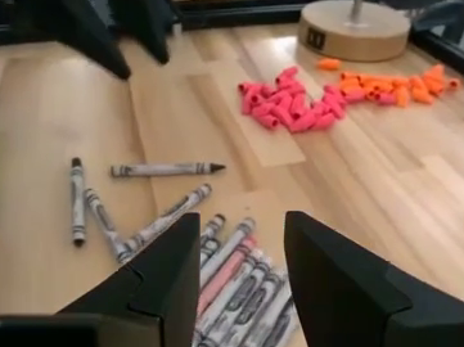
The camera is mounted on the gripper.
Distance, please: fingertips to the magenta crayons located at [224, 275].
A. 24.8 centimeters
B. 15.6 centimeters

B.

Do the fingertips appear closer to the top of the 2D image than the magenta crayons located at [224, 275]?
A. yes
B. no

A.

